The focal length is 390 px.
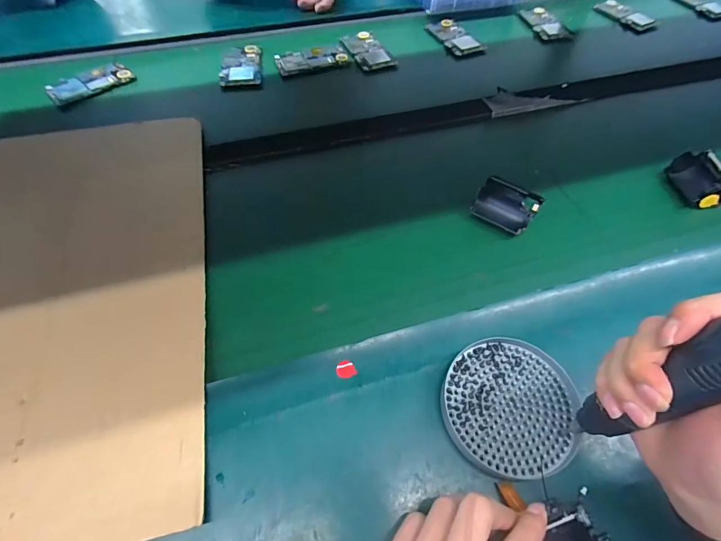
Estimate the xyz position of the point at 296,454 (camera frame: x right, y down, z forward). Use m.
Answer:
(-0.053, 0.153, 0.321)

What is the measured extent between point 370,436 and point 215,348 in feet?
0.555

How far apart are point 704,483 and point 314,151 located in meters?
0.508

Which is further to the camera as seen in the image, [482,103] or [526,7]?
[526,7]

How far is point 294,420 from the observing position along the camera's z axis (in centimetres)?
33.5

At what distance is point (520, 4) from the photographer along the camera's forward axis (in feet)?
2.560

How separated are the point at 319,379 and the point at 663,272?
385mm

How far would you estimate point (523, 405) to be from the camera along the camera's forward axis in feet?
1.105

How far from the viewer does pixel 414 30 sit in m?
0.720

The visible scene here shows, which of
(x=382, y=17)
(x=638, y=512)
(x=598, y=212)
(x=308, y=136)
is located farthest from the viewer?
(x=382, y=17)

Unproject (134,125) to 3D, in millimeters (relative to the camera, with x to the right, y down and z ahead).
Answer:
(-304, -196, 522)

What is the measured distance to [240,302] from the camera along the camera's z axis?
0.404 m

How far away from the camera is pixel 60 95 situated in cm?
57.2

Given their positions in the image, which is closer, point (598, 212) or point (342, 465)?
point (342, 465)

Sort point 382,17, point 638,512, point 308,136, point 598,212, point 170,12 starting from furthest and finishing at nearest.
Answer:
point 170,12, point 382,17, point 308,136, point 598,212, point 638,512

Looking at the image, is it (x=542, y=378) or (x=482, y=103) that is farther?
(x=482, y=103)

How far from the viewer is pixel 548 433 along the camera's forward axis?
0.325 meters

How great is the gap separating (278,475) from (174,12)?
1033 millimetres

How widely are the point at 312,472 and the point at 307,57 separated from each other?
639 millimetres

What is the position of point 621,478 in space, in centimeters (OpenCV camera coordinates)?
(21.4, 17.0, 31.7)

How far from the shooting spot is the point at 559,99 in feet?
2.039

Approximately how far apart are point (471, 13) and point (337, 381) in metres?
0.786

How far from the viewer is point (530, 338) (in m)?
0.390
